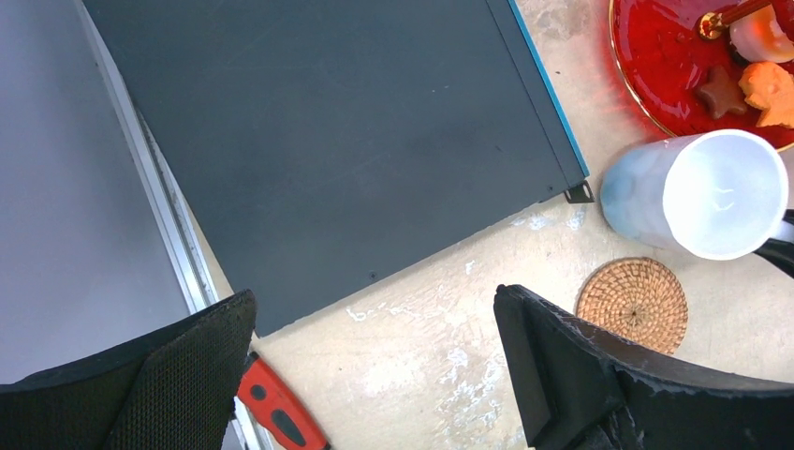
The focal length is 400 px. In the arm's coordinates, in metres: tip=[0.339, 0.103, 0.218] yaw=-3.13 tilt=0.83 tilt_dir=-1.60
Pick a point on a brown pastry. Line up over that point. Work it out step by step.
Brown pastry: at (718, 91)
Spot straight below the gripper: (381, 260)
Gap right in the image ≈ 0.296 m
Gap up in the image ≈ 0.146 m
Image right, in the arm's axes = (cos(yaw), sin(yaw)) = (cos(-3.13), sin(-3.13)) = (-1.000, -0.012)
Image up, in the arm's axes = (-sin(yaw), cos(yaw)) = (0.012, -1.000)
Move = gap right × image right + gap up × image up = 0.296 × (-1.000, -0.012) + 0.146 × (0.012, -1.000) = (-0.294, -0.150) m
Target = tip + move = (0.339, 0.103) + (-0.294, -0.150) = (0.045, -0.047) m
Distance to move = √((-0.294)² + (-0.150)²) = 0.330 m
Lined up already (within 0.02 m)? 0.330 ≥ 0.02, so no
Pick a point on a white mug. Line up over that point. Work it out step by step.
White mug: at (696, 187)
Spot straight below the gripper: (381, 260)
Gap right in the image ≈ 0.240 m
Gap up in the image ≈ 0.056 m
Image right, in the arm's axes = (cos(yaw), sin(yaw)) = (cos(-3.13), sin(-3.13)) = (-1.000, -0.012)
Image up, in the arm's axes = (-sin(yaw), cos(yaw)) = (0.012, -1.000)
Move = gap right × image right + gap up × image up = 0.240 × (-1.000, -0.012) + 0.056 × (0.012, -1.000) = (-0.239, -0.059) m
Target = tip + move = (0.339, 0.103) + (-0.239, -0.059) = (0.100, 0.044) m
Distance to move = √((-0.239)² + (-0.059)²) = 0.246 m
Lined up already (within 0.02 m)? 0.246 ≥ 0.02, so no
